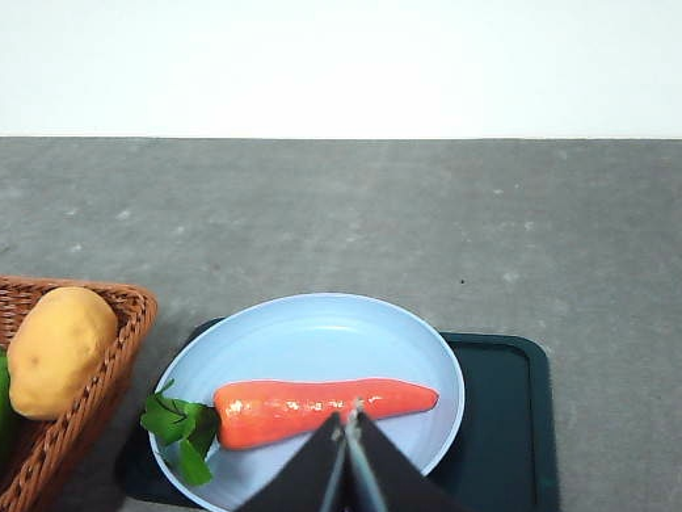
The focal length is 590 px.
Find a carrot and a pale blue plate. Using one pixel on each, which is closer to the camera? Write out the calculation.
Carrot: pixel (261, 412), depth ≈ 35.0 cm
Pale blue plate: pixel (314, 335), depth ≈ 44.2 cm
Compare the depths: 35.0 < 44.2
Closer: carrot
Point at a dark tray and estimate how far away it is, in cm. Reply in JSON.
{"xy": [497, 469], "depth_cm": 34.9}
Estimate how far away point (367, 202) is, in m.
0.62
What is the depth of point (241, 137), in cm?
78.2
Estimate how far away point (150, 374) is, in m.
0.44
